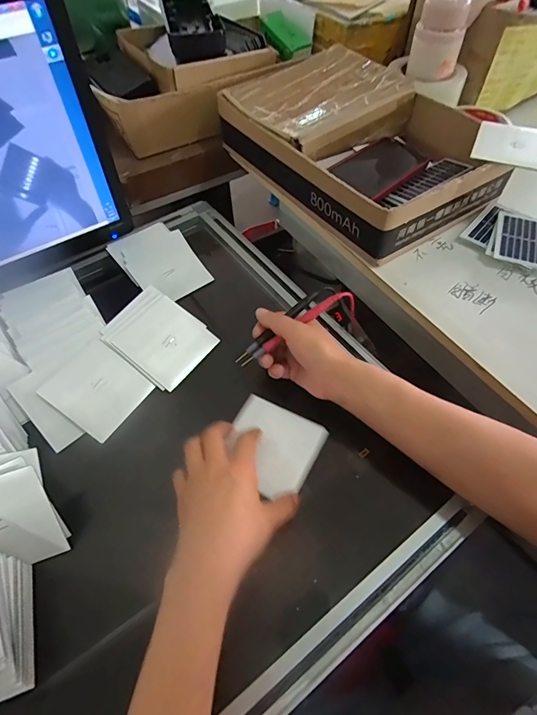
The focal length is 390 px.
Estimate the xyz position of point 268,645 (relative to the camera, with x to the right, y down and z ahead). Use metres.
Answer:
(0.000, 0.433, 0.587)

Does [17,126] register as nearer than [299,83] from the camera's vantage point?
Yes

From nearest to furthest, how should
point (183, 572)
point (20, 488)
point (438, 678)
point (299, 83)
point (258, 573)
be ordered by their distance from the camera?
point (183, 572) < point (20, 488) < point (438, 678) < point (299, 83) < point (258, 573)

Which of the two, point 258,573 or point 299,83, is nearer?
point 299,83

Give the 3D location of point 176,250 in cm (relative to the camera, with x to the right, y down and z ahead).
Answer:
(-13.3, -15.5, 56.5)

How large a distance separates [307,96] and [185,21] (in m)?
0.298

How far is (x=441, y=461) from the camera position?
1.105 ft

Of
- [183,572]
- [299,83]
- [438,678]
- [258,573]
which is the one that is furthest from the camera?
[258,573]

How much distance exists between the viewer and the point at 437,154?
56.2 cm

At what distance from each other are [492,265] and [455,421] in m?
0.228

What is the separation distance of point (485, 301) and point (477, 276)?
0.037 m

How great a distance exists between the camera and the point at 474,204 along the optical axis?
0.493 m

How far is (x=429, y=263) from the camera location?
0.466 m

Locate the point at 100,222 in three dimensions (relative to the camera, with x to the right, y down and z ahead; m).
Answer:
(-0.238, -0.191, 0.551)

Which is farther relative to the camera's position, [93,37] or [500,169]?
[93,37]

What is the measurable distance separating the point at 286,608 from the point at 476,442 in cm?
46.7

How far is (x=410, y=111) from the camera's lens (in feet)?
1.814

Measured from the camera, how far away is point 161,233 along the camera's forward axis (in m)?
0.592

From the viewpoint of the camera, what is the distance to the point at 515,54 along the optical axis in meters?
0.558

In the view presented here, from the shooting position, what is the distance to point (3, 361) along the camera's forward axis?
423 millimetres

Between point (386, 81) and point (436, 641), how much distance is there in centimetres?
73.0

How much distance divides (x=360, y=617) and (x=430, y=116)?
0.620m

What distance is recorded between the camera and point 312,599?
2.071 feet
